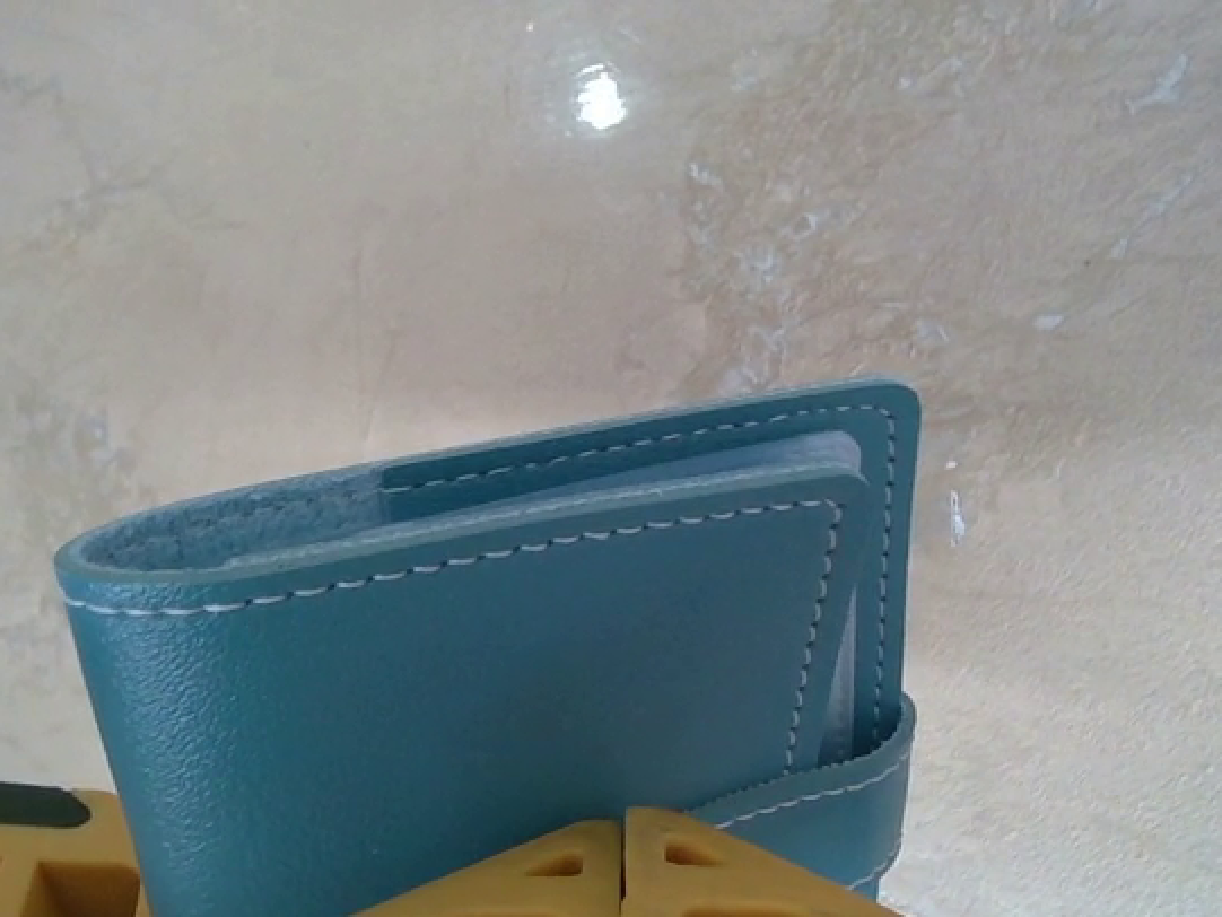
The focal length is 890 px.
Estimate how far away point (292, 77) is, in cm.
31.7
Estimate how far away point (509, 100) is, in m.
0.269
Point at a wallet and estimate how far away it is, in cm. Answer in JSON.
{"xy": [373, 676], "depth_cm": 7.4}
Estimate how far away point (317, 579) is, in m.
0.069
